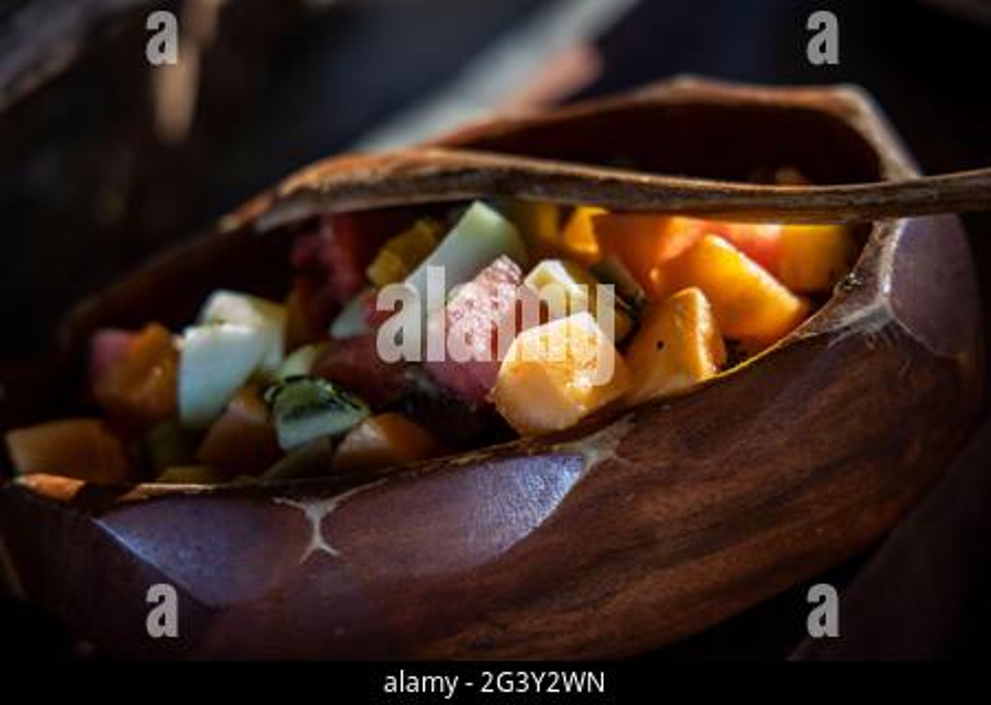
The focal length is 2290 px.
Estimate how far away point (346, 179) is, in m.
0.397
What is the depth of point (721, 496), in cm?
34.9
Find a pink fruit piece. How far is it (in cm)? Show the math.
Pixel: (476, 331)
Edge pixels: (452, 391), (505, 256)
Size in pixels = √((505 - 452)² + (391 - 256)²) = 145 px
True size ≈ 2.3 cm
Depth = focal length × true size / size in pixels = 2290 × 2.3 / 145 = 36.3 cm
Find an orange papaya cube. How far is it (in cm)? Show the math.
Pixel: (736, 289)
Edge pixels: (679, 256), (793, 327)
Size in pixels = √((793 - 679)² + (327 - 256)²) = 134 px
True size ≈ 2.1 cm
Depth = focal length × true size / size in pixels = 2290 × 2.1 / 134 = 35.9 cm
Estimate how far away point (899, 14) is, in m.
0.537
